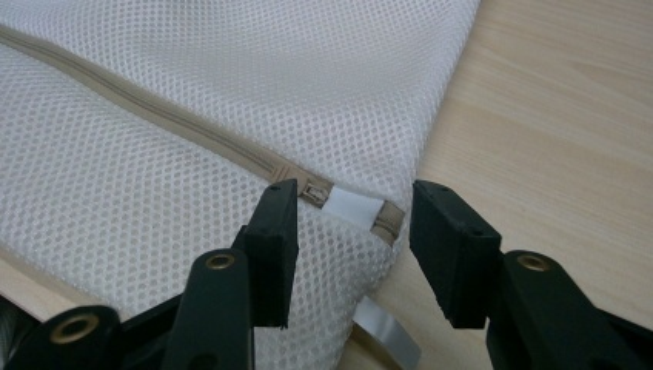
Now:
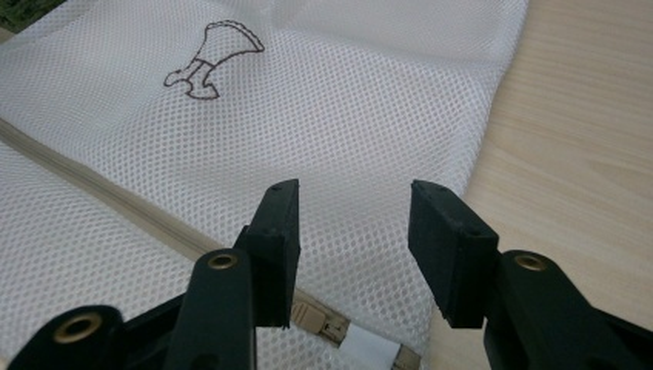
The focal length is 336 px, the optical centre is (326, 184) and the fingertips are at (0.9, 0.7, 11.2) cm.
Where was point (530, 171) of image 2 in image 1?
[514, 68]
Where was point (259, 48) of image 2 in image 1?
out of view
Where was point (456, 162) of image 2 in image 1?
[443, 50]
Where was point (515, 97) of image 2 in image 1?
[501, 5]
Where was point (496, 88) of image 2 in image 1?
out of view
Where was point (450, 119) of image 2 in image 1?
[439, 8]
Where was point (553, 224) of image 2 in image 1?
[535, 113]
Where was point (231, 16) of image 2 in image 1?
out of view
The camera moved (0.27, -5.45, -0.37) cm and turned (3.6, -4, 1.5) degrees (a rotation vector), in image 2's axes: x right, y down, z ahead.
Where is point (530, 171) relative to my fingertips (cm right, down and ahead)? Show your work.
Same point in image 1: (514, 68)
Lens distortion: small
With the camera's turn undone = (514, 68) rotated by (-3.6, 4, -1.5) degrees = (539, 82)
Parallax in y = 82 - 171 = -89 px
Pixels from centre = 82 - 184 = -102 px
Depth = (focal length × move down - pixels from centre × move ahead) / parallax = (336 × (-5.45) - (-102) × (-0.37)) / (-89) = (-1831.2 - 37.74) / (-89) = -1868.94 / (-89) = 21.0 cm
Right of the camera ≈ 12.9 cm
Down from the camera ≈ -0.8 cm
Offset = (right, down, depth) - fingertips = (12.9, -0.8, 21.0) - (0.9, 0.7, 11.2) = (12.0, -1.5, 9.8) cm
Is that point where the fingertips would close? no
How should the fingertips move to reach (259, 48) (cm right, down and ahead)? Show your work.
Same point in image 1: out of view, so can't triangulate
Estimated depth ≈ 25.9 cm
Right of the camera = (x - centre x) × depth / focal length = (259 - 326) × 25.9 / 336 = -5.2 cm
Down from the camera = (y - centre y) × depth / focal length = (48 - 184) × 25.9 / 336 = -10.5 cm
Offset = (right, down, depth) - fingertips = (-5.2, -10.5, 25.9) - (0.9, 0.7, 11.2) = (-6.1, -11.2, 14.7) cm
Is that point where the fingertips would close? no
